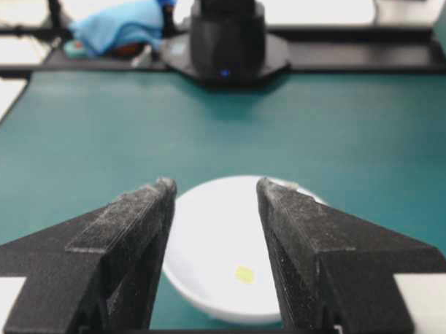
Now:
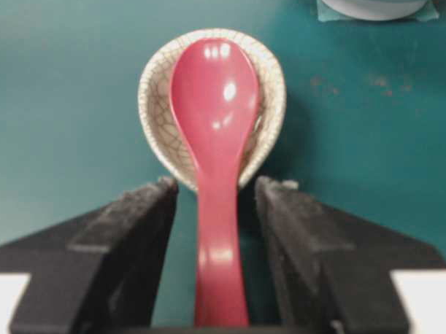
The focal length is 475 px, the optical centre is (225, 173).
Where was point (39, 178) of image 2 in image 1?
out of view
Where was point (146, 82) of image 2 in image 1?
out of view
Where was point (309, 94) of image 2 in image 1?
out of view
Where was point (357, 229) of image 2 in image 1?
on the gripper
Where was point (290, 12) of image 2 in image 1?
[195, 315]
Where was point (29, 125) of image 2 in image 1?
out of view
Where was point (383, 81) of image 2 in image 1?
out of view
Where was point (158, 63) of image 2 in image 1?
out of view
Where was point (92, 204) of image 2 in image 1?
out of view
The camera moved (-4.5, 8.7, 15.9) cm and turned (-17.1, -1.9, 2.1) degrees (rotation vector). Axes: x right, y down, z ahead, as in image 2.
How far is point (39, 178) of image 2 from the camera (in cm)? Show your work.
Same point in image 1: out of view, so can't triangulate
Depth by eye ≈ 20.8 cm
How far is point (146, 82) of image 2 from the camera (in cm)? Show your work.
Same point in image 1: out of view, so can't triangulate
Depth by eye ≈ 20.2 cm
